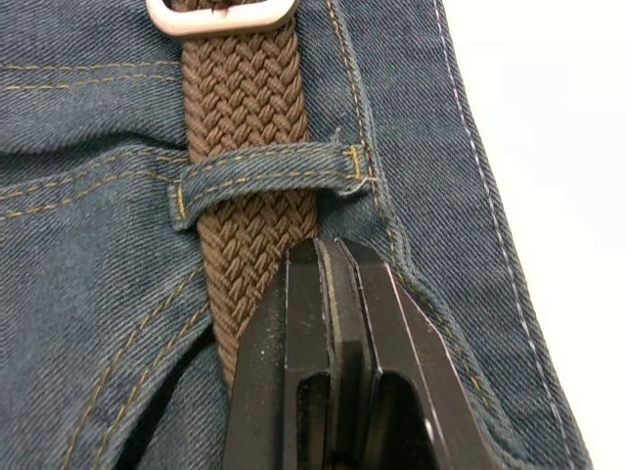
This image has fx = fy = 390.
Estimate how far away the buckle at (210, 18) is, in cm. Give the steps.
Actual span ~ 3.6 cm
Edge pixels: (151, 18), (289, 18)
Apparent span = 289 - 151 = 138 px
Depth = focal length * actual span / apparent span = 390 * 3.6 / 138 = 10.2 cm
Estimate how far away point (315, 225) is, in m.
0.094
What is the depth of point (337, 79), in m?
0.107
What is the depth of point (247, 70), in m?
0.101
